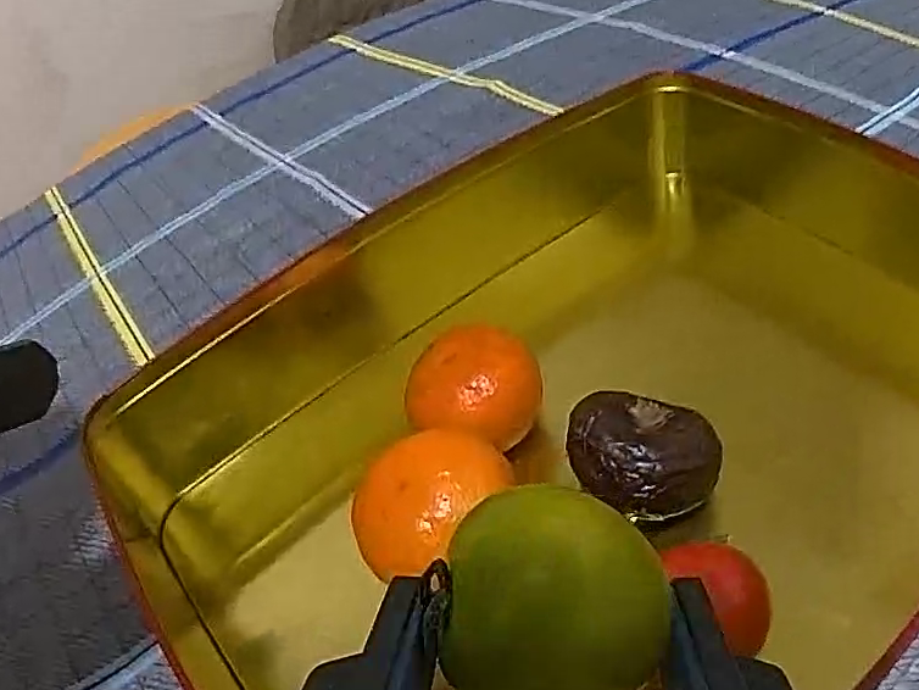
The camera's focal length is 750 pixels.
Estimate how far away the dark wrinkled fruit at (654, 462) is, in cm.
17.9
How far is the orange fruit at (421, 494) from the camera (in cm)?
17.3
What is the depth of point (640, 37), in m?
0.40
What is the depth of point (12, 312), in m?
0.30
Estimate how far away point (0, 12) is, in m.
1.02
